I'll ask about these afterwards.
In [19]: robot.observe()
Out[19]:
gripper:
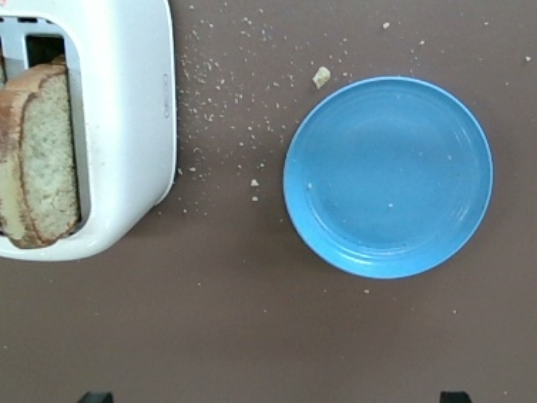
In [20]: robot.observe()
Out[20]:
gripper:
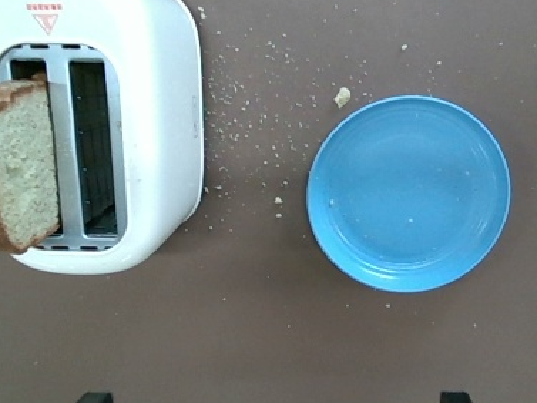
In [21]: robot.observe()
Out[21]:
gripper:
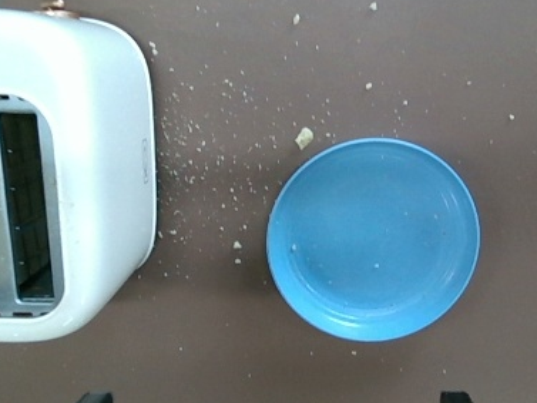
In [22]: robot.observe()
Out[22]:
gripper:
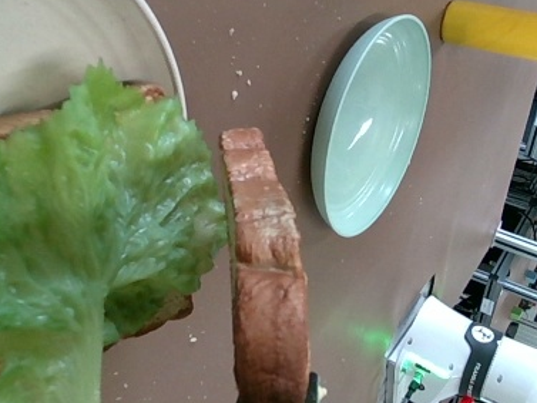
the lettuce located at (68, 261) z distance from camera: 0.205 meters.
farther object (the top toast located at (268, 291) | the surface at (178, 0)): The surface at (178, 0).
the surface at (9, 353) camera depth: 0.213 meters.
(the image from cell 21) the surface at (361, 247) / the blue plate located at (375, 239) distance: 0.015 meters.
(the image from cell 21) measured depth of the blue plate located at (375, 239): 0.521 meters.
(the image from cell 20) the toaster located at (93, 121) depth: 0.431 meters.
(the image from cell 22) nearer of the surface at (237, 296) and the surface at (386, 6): The surface at (237, 296).
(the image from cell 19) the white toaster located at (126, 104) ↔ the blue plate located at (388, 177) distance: 0.259 meters.
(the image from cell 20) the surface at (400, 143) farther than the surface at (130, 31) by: 0.146 meters.
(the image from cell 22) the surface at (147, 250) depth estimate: 0.220 meters.
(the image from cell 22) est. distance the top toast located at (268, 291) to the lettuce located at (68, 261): 0.105 meters.
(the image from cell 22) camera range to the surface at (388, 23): 0.437 meters.
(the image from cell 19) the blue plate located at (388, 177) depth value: 0.529 meters.
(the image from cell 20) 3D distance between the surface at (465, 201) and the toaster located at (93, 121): 0.351 meters.
